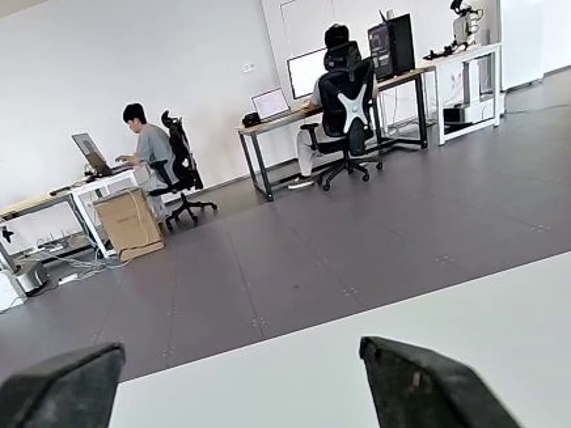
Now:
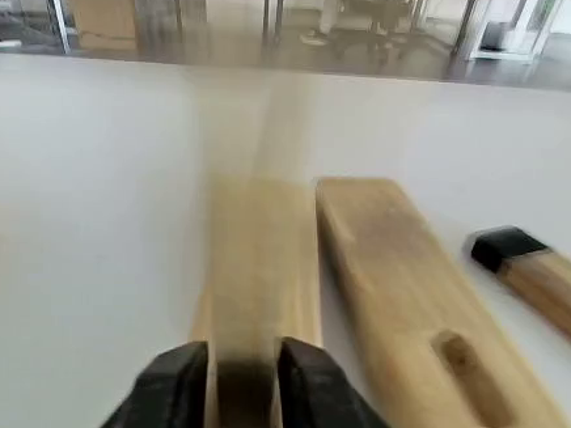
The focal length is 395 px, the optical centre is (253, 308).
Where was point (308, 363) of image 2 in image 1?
on the gripper
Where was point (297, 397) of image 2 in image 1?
on the gripper
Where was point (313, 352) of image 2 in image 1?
on the gripper
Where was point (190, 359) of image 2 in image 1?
on the gripper
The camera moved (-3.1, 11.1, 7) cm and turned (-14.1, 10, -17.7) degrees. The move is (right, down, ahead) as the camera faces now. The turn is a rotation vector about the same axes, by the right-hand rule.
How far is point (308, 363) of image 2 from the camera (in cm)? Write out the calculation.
Match in image 1: it moves with the camera, so can't triangulate
Depth by eye ≈ 8.2 cm
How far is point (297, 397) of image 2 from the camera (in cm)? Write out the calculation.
Match in image 1: it moves with the camera, so can't triangulate
Depth by eye ≈ 7.3 cm
